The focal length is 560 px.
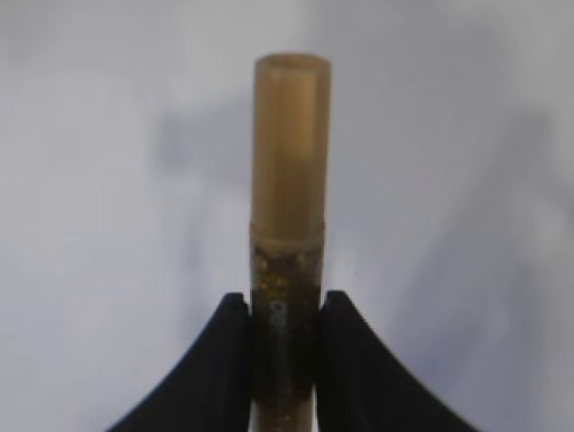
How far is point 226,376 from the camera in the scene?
85mm

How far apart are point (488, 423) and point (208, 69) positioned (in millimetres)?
186

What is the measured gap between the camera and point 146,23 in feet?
0.77

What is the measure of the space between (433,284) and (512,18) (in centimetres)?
11.4

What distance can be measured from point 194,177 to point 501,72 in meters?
0.14

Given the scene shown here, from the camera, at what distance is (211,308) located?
0.24m

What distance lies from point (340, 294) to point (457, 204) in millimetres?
132

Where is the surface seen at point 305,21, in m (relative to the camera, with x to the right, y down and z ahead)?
(0.008, -0.082, 0.233)

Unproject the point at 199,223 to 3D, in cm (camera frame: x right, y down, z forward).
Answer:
(-3.7, 0.3, 23.6)

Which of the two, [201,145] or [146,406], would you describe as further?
[201,145]

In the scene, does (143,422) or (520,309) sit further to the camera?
(520,309)

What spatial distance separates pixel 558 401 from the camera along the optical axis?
23.1cm

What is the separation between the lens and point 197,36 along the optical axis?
0.23 m

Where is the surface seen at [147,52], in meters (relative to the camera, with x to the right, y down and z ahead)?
(-0.059, -0.070, 0.236)

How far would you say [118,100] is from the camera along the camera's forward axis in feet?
0.78

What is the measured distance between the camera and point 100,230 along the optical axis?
9.37 inches

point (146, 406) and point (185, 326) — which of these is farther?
point (185, 326)

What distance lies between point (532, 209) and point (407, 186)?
0.05 m

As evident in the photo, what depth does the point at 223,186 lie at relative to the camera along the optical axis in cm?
23.6

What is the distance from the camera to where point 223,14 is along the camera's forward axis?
0.770ft

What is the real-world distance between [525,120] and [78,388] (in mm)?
216
